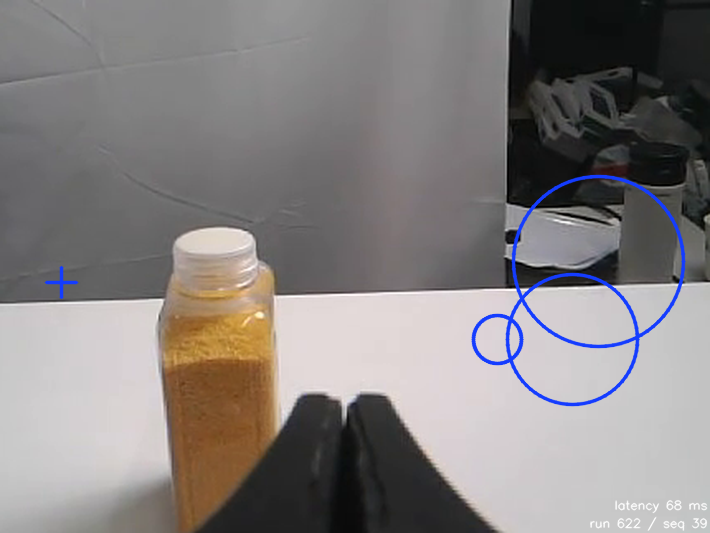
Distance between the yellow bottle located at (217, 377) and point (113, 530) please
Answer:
around 13.1 centimeters
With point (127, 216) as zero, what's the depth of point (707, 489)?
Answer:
around -54.6 centimeters
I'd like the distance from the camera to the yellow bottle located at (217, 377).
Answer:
around 37.2 centimeters
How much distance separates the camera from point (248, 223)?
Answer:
around 102.0 centimeters
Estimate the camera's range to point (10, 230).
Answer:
around 101.7 centimeters
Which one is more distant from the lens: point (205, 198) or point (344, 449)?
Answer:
point (205, 198)
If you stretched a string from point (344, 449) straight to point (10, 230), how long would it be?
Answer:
around 101.7 centimeters
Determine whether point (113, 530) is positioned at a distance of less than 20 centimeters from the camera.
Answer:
no
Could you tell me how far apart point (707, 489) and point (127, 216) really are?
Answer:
around 75.3 centimeters
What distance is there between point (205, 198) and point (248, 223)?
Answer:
around 6.1 centimeters
